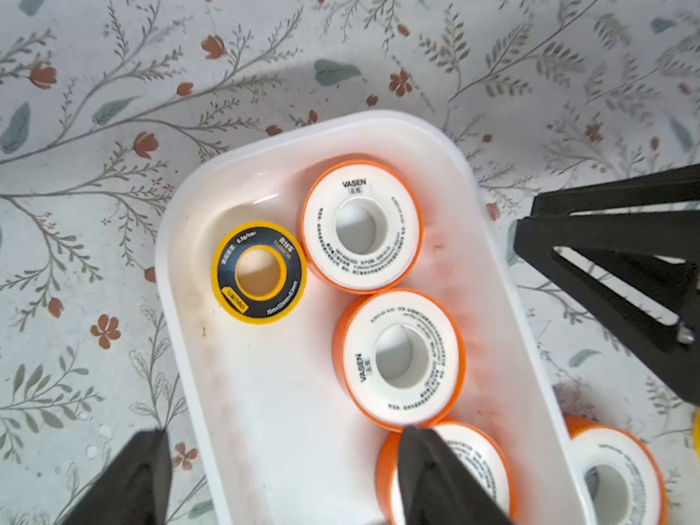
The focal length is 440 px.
**How far does the hand need to go straight ahead to be even with the white storage box seen at 289,444 in m?**
0.102

**Required end-effector translation to the floral cloth seen at 2,16 in m?**
0.178 to the left, 0.060 up, 0.227 forward

**Tell me the along-axis distance from the gripper's tips to the black-faced yellow roll seen at 258,267. Give it in m.**
0.152

